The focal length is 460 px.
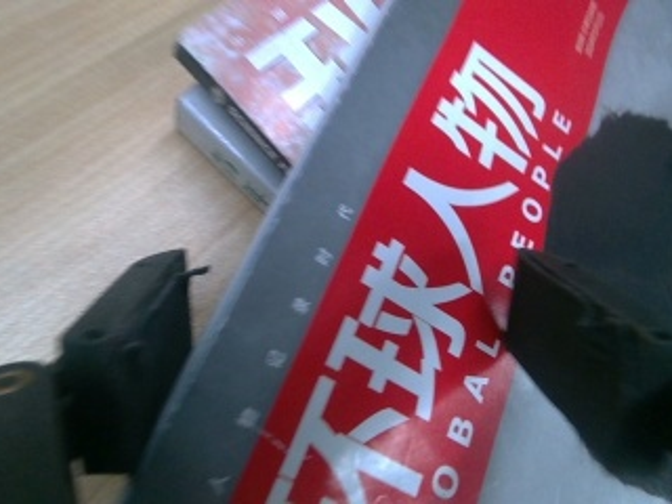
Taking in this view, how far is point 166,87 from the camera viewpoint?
0.413 ft

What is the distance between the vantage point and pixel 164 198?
0.392 feet

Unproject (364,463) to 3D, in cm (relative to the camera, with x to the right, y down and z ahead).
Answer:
(0.5, 4.0, 8.7)

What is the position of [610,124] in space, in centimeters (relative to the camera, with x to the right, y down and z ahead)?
(7.9, -3.7, 13.7)

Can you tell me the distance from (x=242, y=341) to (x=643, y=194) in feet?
0.41

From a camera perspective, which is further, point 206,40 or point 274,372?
point 206,40

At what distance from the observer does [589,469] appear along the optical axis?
0.310ft

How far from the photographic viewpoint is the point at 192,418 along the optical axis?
0.224 ft

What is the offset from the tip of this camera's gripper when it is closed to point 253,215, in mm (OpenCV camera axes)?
(-24, -18, 14)

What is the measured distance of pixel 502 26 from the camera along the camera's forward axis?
0.13 metres

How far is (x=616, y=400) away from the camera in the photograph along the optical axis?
0.216ft

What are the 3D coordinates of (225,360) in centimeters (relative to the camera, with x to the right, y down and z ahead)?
(-1.8, 1.7, 7.2)

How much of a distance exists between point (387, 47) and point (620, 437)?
0.09 metres

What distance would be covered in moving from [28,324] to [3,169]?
0.129ft

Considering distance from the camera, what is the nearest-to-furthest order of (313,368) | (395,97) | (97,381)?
1. (97,381)
2. (313,368)
3. (395,97)

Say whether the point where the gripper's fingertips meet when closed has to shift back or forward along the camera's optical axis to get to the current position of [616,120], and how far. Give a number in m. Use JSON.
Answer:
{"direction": "forward", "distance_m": 0.024}

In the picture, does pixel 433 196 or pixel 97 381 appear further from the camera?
pixel 433 196

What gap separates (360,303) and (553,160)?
0.07 m

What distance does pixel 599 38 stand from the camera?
14.3 centimetres

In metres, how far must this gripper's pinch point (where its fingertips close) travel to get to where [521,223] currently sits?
0.05

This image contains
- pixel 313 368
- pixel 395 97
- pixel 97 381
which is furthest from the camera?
pixel 395 97

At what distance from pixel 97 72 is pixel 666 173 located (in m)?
0.17

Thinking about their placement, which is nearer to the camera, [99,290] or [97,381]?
[97,381]

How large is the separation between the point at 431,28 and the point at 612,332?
0.280ft

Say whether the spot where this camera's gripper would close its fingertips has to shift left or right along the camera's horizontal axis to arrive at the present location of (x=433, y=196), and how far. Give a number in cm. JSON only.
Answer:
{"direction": "right", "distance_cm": 2.1}

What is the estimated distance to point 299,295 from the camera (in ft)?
0.26

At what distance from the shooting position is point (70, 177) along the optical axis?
0.11m
